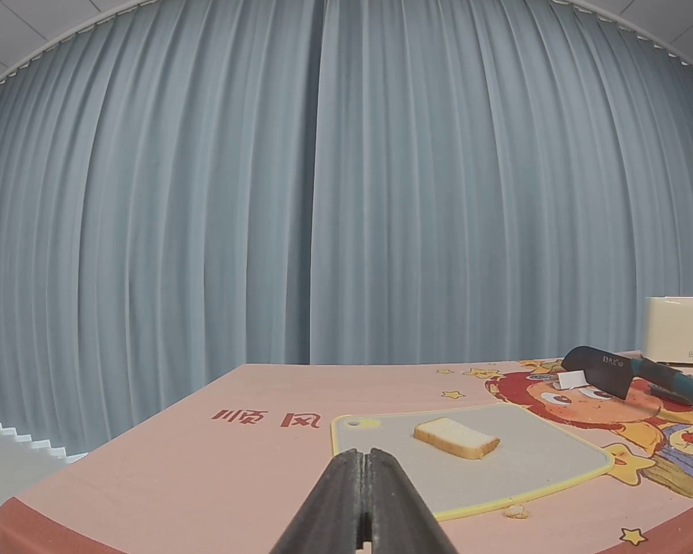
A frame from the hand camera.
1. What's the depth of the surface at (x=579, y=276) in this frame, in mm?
1173 mm.
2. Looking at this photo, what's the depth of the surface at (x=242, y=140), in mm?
1250 mm.
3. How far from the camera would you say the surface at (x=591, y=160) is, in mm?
1203 mm.
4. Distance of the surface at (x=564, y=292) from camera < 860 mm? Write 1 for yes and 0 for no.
0
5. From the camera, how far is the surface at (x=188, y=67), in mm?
1282 mm.
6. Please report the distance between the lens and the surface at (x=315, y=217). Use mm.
1175 mm.
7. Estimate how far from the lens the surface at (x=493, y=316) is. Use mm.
1162 mm.
